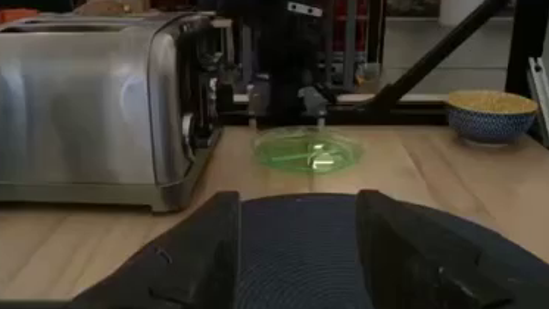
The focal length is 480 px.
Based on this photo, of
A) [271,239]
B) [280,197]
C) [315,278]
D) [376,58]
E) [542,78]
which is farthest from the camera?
[376,58]

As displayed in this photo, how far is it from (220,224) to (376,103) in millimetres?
712

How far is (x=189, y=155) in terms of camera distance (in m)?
0.518

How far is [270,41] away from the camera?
2.317 feet

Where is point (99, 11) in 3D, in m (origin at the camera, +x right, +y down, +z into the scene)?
(-1.035, -0.848, 2.748)

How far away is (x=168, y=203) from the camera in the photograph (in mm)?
499

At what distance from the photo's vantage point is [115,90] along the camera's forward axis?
463 mm

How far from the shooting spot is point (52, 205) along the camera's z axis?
0.523m

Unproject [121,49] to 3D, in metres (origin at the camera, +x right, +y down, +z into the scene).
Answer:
(-0.152, -0.104, 0.463)

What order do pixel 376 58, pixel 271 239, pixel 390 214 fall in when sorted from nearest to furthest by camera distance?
pixel 390 214, pixel 271 239, pixel 376 58

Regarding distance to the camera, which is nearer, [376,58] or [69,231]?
[69,231]

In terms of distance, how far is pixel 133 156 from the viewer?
1.589ft

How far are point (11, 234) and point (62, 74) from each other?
16.6 centimetres

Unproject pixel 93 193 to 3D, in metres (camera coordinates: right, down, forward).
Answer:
(-0.191, 0.041, 0.499)

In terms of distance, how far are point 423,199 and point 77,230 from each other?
0.368 meters

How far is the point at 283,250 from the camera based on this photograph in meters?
0.438

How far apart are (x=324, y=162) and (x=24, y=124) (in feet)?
1.176

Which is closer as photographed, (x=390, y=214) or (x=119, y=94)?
(x=390, y=214)

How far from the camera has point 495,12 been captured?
0.705 metres

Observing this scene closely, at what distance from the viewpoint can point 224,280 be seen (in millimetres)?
85

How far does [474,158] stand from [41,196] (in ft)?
1.756

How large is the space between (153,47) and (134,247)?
0.638ft
